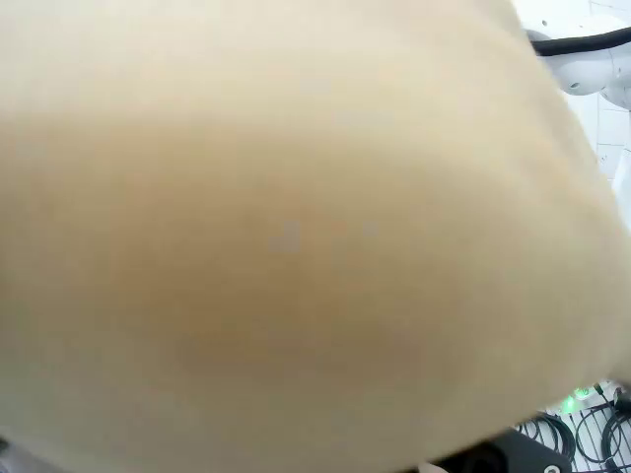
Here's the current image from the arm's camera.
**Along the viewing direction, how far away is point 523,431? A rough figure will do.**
~0.58 m

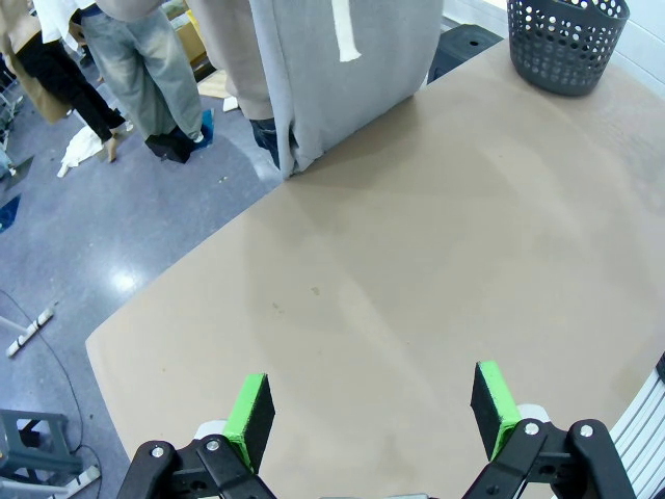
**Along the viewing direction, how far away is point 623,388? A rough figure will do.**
~0.35 m

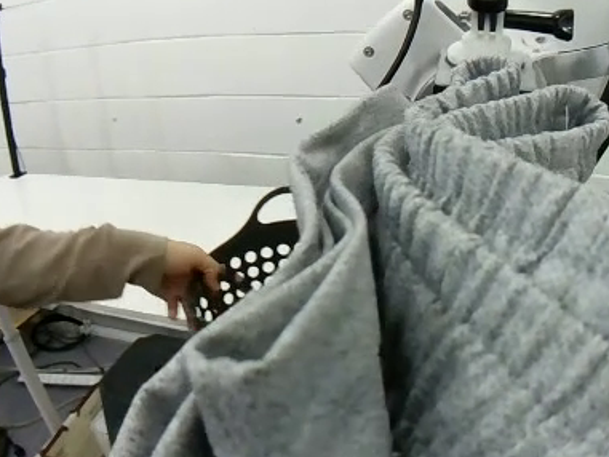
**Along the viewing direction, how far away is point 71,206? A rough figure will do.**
~1.41 m

